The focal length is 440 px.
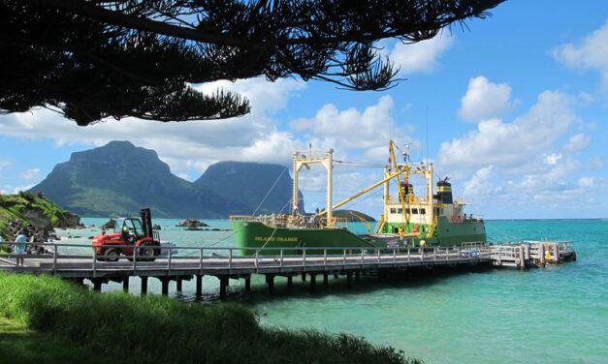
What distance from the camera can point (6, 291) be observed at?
8.94 meters

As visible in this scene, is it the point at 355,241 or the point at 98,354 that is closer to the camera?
the point at 98,354

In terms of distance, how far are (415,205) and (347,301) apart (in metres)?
16.9

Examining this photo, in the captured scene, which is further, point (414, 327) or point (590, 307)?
point (590, 307)

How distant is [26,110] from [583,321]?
18599mm

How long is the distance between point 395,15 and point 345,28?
26.3 inches

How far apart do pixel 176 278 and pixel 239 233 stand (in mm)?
7821

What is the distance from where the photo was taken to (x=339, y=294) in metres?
20.8

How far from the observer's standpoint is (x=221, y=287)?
18.3 metres

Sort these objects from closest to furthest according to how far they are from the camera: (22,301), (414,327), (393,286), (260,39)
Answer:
(260,39)
(22,301)
(414,327)
(393,286)

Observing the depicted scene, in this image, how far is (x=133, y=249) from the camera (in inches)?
628

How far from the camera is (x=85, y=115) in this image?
24.8 ft

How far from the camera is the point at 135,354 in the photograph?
6.52m

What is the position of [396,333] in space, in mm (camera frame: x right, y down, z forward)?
(2867, 4722, 13766)

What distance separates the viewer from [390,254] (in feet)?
93.8

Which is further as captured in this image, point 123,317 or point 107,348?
point 123,317

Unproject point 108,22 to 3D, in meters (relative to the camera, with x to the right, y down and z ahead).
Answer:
(-2.49, -2.03, 5.63)

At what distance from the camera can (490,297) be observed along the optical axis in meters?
20.5

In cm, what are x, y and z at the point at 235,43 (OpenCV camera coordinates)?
(-90, -182, 577)

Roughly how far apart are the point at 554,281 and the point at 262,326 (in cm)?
2180

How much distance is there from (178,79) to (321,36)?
2388mm

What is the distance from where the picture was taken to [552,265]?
33500mm

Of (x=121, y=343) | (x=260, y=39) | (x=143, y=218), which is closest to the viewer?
(x=260, y=39)
